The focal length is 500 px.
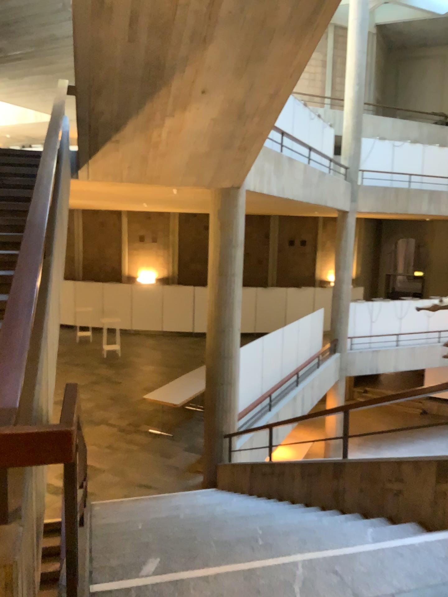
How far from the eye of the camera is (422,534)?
273cm

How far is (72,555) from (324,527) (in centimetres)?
176

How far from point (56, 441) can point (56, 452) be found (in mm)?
59

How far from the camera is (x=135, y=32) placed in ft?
14.9

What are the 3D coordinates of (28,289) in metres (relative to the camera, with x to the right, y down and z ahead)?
(-0.91, -0.01, 2.34)

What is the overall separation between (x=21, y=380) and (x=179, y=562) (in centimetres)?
130

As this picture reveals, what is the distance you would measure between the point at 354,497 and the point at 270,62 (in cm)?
395

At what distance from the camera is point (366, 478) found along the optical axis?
361cm

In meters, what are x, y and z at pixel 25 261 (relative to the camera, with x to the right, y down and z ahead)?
(-0.99, -0.15, 2.50)

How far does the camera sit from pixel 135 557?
8.90 feet

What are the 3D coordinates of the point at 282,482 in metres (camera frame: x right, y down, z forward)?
(0.57, 1.82, 4.76)

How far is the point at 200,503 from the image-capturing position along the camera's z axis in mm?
4484

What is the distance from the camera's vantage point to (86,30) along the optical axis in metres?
4.47

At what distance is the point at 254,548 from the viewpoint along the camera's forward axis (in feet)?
8.56

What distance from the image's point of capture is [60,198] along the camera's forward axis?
3871 mm

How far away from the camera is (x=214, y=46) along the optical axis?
475 cm
